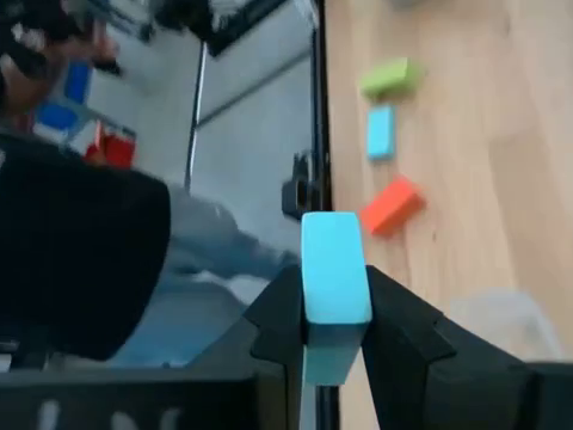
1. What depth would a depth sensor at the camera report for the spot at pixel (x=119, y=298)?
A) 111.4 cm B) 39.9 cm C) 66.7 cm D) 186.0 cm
C) 66.7 cm
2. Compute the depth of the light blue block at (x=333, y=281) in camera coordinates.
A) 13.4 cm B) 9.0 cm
B) 9.0 cm
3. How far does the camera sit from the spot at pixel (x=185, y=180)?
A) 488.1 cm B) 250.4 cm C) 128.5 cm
B) 250.4 cm
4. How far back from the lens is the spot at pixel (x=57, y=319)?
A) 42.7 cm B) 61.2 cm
B) 61.2 cm
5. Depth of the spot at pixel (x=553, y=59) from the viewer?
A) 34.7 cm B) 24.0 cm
A) 34.7 cm
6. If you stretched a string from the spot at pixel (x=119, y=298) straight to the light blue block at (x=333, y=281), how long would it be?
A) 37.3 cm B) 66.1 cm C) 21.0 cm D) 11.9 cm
B) 66.1 cm
